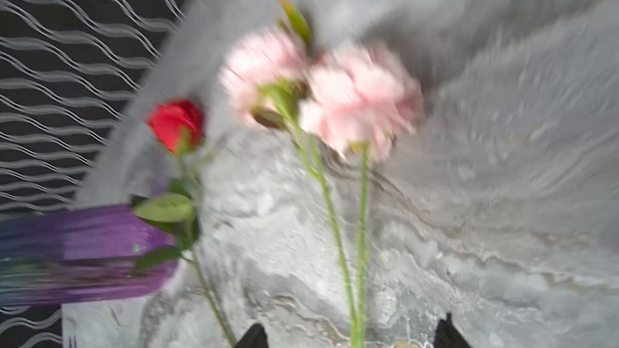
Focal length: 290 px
Using clock directions with 12 straight ahead, is the ribbed purple-to-blue vase nearer 3 o'clock or 9 o'clock for someone behind the camera facing the same way? Answer: 9 o'clock
For an observer way out past the ribbed purple-to-blue vase and the tall flower near (363, 106), facing the camera, which would be the foreground object, the tall flower near (363, 106) or the ribbed purple-to-blue vase? Answer: the ribbed purple-to-blue vase
A laser rangefinder at the camera fires one pulse that strikes both the tall flower near (363, 106) and the ribbed purple-to-blue vase. Does the reflection off the tall flower near (363, 106) come back later? Answer: no
Would rotating the camera to the right push the ribbed purple-to-blue vase further from the centre of view? Answer: yes
To crop the ribbed purple-to-blue vase out of the photo while keeping the tall flower near (363, 106), which edge should you trim from: top or bottom? Answer: bottom
